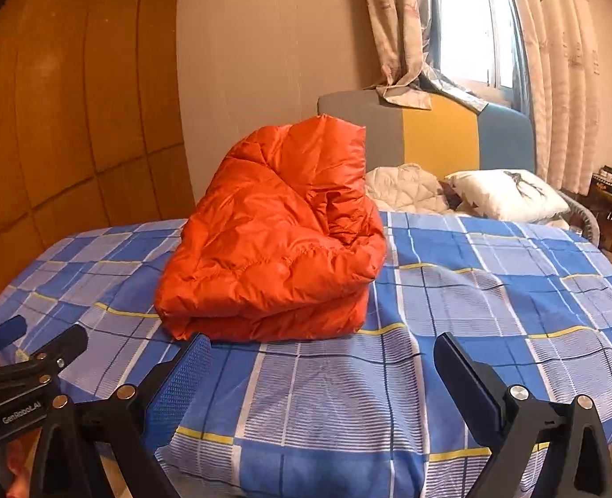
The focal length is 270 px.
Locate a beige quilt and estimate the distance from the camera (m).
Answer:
(405,189), 0.932 m

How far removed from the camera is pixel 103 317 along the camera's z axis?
33.5cm

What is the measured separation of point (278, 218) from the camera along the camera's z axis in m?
0.282

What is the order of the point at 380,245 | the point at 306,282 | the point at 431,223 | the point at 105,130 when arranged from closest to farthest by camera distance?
the point at 306,282 < the point at 380,245 < the point at 431,223 < the point at 105,130

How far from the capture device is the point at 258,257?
0.247m

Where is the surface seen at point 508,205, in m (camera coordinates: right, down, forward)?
(0.633, -0.145, 0.685)

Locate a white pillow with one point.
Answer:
(509, 195)

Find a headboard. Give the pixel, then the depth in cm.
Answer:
(438,135), 100.1 cm

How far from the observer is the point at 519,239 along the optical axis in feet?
1.489

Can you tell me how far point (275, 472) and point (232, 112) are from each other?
5.424ft

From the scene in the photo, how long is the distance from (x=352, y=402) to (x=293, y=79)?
4.922 ft

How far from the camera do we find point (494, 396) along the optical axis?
58 mm

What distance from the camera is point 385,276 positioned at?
39.1 centimetres

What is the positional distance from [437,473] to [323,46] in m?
1.599

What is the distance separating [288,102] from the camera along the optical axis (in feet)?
4.425

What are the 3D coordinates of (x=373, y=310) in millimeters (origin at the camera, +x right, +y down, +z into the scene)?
(81, 74, 317)

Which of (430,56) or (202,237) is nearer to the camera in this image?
(202,237)

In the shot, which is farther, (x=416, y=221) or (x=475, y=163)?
(x=475, y=163)

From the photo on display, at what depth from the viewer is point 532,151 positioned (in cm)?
93.2

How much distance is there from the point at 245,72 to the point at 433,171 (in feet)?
3.760
